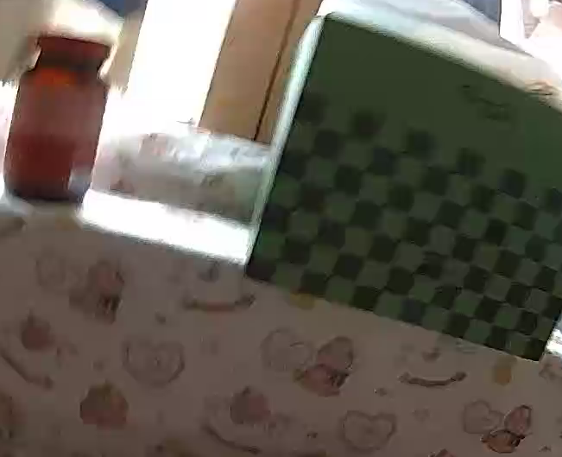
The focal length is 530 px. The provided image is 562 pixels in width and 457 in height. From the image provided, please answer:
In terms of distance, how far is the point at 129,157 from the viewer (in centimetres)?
36.9

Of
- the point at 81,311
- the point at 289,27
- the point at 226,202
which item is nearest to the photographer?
the point at 81,311

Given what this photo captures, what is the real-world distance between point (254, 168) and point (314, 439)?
0.193 metres

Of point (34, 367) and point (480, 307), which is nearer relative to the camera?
point (480, 307)

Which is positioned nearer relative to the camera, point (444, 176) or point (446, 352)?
point (444, 176)

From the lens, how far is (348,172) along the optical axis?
24.4 centimetres

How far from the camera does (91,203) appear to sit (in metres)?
0.312

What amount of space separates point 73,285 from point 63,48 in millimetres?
138

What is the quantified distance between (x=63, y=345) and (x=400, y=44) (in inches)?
9.40

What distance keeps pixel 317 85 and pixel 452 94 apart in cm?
6.3

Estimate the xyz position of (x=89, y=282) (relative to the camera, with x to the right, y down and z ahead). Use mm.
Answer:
(-103, 27, 273)

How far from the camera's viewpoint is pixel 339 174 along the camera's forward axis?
24.4cm

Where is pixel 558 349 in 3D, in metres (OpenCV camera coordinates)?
(0.185, 0.071, 0.310)

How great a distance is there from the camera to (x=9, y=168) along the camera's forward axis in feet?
0.933

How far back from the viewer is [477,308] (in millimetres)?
262

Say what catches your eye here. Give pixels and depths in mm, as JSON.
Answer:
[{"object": "brown bottle", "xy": [56, 130], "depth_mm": 281}, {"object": "green checkered box", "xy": [436, 225], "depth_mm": 251}]

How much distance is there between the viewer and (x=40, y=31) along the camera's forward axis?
0.887 ft

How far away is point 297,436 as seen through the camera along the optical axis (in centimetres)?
29.7
